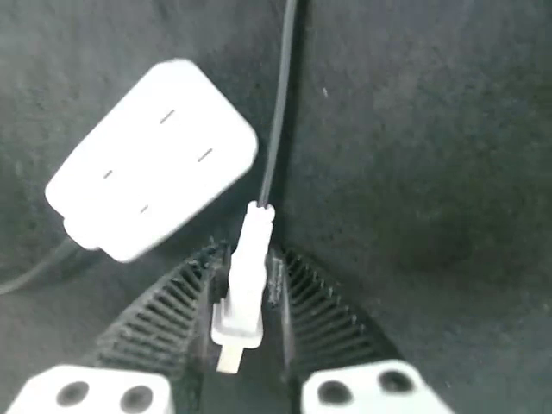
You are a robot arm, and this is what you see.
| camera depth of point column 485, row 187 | 10.7 cm |
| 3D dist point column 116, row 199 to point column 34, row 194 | 3.6 cm |
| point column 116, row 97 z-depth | 10.5 cm |
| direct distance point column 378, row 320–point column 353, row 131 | 6.4 cm |
